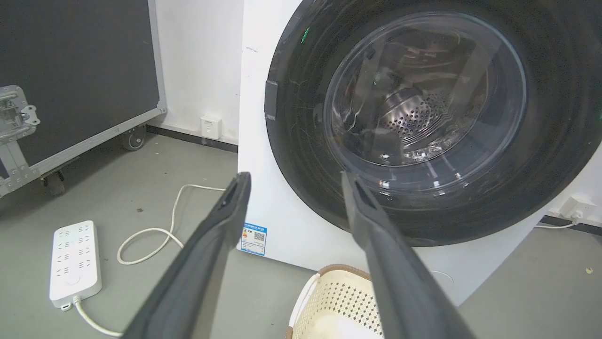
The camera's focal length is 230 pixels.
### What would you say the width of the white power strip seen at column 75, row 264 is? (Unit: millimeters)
I'd put it at 112 millimeters.

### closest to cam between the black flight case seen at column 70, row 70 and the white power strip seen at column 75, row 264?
The white power strip is closer to the camera.

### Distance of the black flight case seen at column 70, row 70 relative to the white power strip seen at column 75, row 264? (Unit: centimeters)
It comes to 54.8 centimeters.

